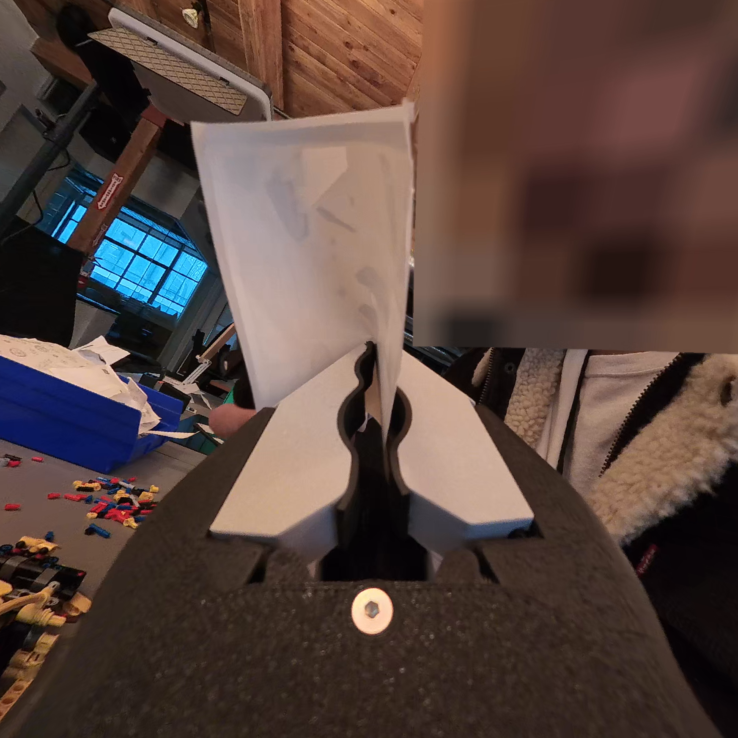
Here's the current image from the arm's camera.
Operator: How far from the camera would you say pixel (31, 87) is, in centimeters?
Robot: 382 cm or so.
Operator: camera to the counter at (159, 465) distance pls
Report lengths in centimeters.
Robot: About 61 cm from the camera.
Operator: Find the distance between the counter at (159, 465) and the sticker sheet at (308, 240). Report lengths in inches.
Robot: That's roughly 25 in.
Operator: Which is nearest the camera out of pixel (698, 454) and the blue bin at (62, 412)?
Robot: Pretty sure it's pixel (698, 454).
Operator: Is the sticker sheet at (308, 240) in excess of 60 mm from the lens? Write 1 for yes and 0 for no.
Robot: 1
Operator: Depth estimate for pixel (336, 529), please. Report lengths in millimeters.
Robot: Maybe 70 mm.
